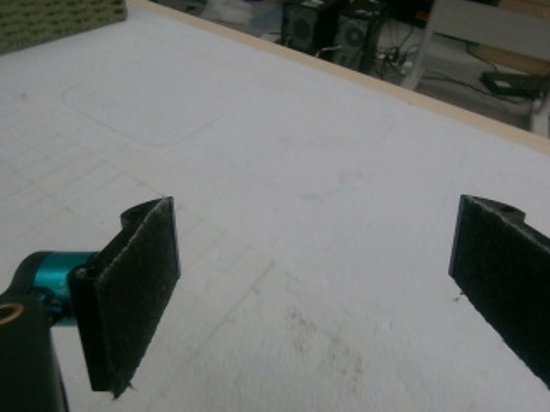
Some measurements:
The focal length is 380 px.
Give a pixel on the basket, and its distance along the optical axis in metres. If it isn't there, say "skip". (14, 24), 0.398 metres
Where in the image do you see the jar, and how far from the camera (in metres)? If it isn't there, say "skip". skip
